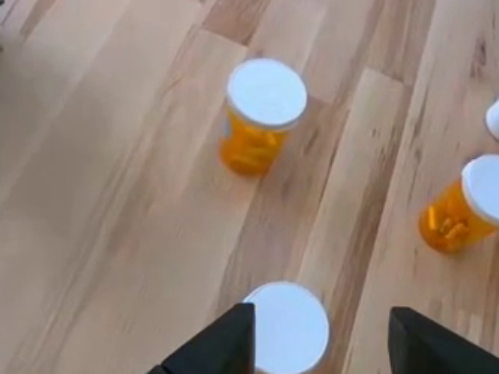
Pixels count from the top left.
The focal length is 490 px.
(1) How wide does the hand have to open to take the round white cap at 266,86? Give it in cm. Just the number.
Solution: 4.4
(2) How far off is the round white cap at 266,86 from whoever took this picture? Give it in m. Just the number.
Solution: 0.273
